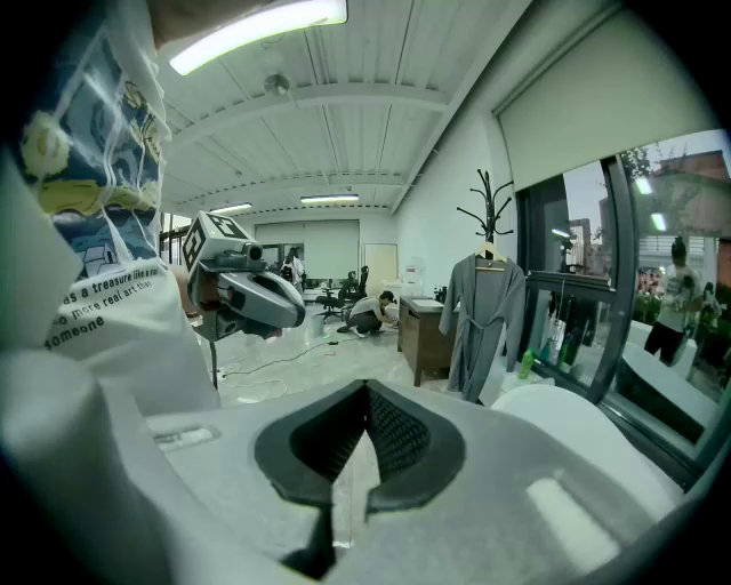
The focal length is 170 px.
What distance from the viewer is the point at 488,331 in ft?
2.686

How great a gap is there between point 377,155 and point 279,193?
2.347 meters

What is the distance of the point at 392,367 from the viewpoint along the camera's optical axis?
183.2 cm

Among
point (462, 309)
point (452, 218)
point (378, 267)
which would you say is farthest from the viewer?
point (378, 267)

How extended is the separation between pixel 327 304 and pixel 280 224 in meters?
2.924

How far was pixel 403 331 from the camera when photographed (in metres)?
1.951

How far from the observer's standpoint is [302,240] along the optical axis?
4.543 m

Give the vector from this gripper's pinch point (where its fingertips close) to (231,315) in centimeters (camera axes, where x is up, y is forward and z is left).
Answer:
(2.6, 5.5, 14.3)

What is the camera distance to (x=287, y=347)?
2.170m

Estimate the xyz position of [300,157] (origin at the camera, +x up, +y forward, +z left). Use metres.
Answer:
(2.065, 2.163, 1.012)

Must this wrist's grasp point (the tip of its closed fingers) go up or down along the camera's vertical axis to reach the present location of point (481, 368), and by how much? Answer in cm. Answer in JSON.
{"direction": "down", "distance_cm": 39.4}

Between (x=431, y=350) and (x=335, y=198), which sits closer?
(x=431, y=350)

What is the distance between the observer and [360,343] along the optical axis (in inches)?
96.19

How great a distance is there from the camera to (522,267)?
1026 millimetres

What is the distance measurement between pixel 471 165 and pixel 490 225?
87.4 centimetres

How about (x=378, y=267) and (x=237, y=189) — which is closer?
(x=237, y=189)

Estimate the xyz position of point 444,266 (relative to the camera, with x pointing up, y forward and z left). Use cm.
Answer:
(28.8, 190.6, -91.2)

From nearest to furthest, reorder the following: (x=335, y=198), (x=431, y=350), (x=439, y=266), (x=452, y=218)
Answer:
(x=431, y=350), (x=452, y=218), (x=439, y=266), (x=335, y=198)

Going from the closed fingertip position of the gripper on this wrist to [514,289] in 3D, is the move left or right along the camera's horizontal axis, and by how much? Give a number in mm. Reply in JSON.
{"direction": "right", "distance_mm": 725}

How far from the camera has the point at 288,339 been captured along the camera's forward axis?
7.885 ft

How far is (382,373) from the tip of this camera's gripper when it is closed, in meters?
1.817

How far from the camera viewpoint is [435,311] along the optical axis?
1.429m

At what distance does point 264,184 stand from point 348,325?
316.8 centimetres

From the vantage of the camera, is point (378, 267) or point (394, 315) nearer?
point (394, 315)

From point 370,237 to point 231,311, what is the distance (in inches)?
181.18

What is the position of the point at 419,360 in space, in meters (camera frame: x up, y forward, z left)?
(-0.624, 1.459, -0.477)

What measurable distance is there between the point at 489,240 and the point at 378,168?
8.566 ft
